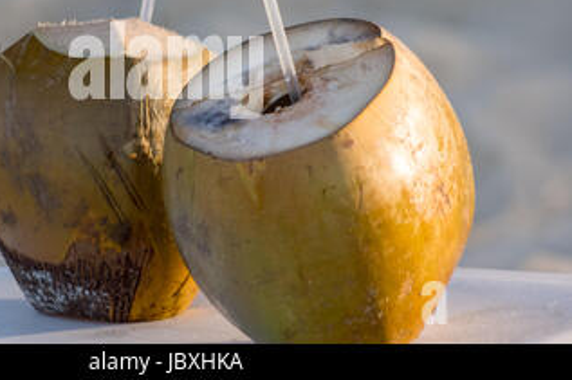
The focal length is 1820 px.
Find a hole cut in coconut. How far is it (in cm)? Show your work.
Position in the image: (264, 90)
Edge pixels: (175, 134), (392, 49)
Span in pixels = sqrt((392 - 175)^2 + (134 - 49)^2) = 233 px
Actual span ≈ 12.5 cm
Distance from the camera = focal length * actual span / span in pixels = 1820 * 12.5 / 233 = 97.6 cm
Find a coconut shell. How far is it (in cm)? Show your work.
Position in the image: (76, 190)
Edge pixels: (8, 49), (141, 319)
Span in pixels = sqrt((141 - 8)^2 + (319 - 49)^2) = 301 px
Actual span ≈ 17.7 cm
Distance from the camera = focal length * actual span / span in pixels = 1820 * 17.7 / 301 = 107.0 cm
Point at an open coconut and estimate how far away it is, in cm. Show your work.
Position in the image: (320, 190)
Edge pixels: (320, 341), (327, 20)
Span in pixels = sqrt((327 - 320)^2 + (341 - 20)^2) = 321 px
Actual span ≈ 16.8 cm
Distance from the camera = focal length * actual span / span in pixels = 1820 * 16.8 / 321 = 95.3 cm
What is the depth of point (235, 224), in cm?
94.9
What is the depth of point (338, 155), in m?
0.93
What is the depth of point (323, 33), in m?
1.02
